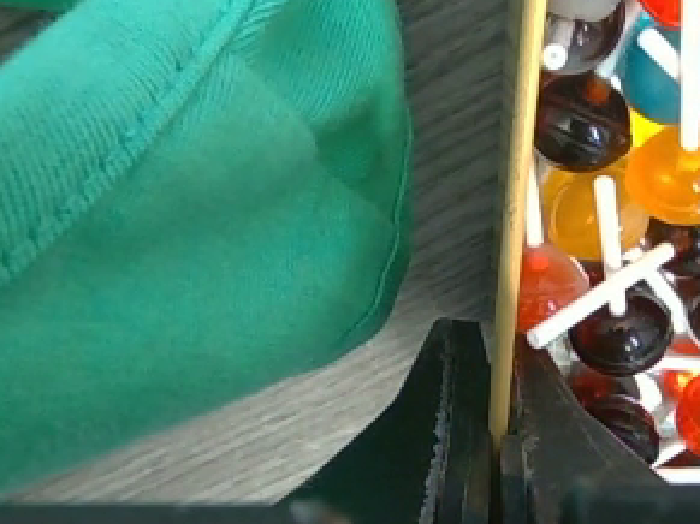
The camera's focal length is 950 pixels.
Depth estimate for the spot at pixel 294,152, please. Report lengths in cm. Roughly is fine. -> approximately 11 centimetres
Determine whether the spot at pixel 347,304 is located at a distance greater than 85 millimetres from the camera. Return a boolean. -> true
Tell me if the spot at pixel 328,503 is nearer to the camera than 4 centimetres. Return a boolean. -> false
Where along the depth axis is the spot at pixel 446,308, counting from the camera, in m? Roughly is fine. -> approximately 0.16 metres
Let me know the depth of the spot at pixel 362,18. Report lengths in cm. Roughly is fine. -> approximately 11 centimetres
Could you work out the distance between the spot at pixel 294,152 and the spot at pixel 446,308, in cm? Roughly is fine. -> approximately 6 centimetres
